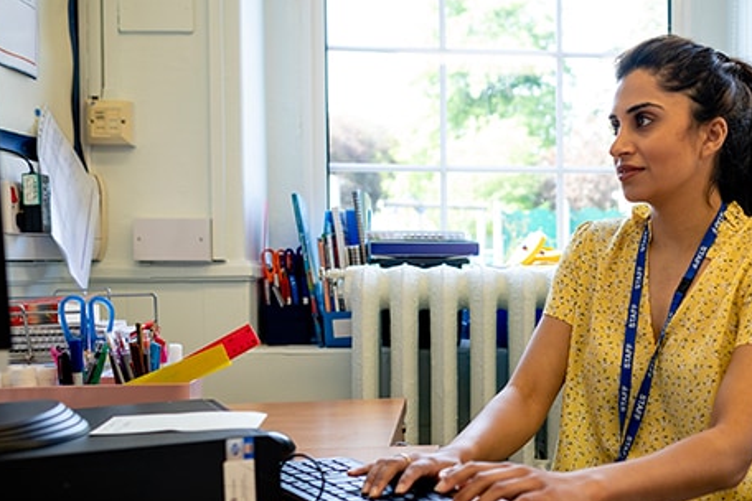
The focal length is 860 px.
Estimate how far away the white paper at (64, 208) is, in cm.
181.4
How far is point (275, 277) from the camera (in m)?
2.113
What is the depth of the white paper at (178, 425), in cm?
85.3
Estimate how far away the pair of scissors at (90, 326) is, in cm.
133.4
